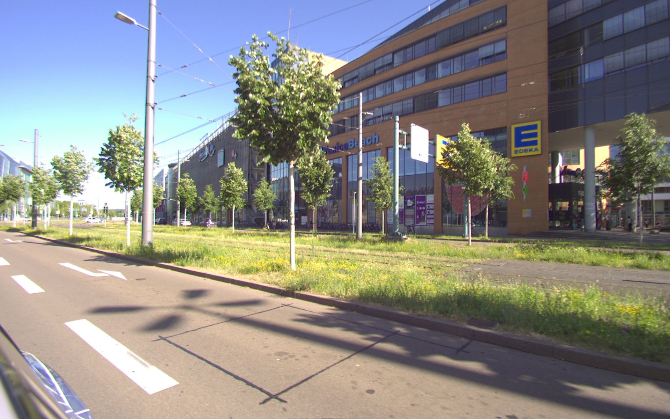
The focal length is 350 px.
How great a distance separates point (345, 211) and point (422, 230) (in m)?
13.1

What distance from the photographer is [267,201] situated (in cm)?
4883

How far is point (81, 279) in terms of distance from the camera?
8452 mm

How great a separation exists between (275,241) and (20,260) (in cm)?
1385

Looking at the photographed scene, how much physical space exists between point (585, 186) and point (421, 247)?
2347 centimetres

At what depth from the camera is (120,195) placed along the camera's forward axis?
51.8ft

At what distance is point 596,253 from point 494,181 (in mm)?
5166

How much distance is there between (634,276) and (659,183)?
1773 centimetres

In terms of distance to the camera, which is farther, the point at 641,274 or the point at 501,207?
the point at 501,207

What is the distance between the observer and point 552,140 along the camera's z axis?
36.8 m

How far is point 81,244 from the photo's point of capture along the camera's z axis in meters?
17.5

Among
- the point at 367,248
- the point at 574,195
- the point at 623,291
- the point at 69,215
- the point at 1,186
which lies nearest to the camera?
the point at 623,291

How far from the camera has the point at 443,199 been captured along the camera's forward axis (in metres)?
38.5

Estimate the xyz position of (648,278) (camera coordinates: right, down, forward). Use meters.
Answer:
(8.77, 1.86, 9.57)

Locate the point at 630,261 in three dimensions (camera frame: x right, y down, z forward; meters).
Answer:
(10.94, 1.88, 12.68)

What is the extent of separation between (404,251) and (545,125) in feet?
76.9

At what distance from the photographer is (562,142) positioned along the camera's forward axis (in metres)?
37.6

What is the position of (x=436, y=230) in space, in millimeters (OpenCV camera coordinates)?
(11712, 2369, 38343)

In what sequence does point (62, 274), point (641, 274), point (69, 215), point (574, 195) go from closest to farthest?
point (62, 274) < point (641, 274) < point (69, 215) < point (574, 195)

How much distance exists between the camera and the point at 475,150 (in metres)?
17.0

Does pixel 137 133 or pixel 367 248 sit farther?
pixel 367 248

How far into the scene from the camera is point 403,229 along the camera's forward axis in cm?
4194

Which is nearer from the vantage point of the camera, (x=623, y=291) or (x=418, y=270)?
(x=623, y=291)
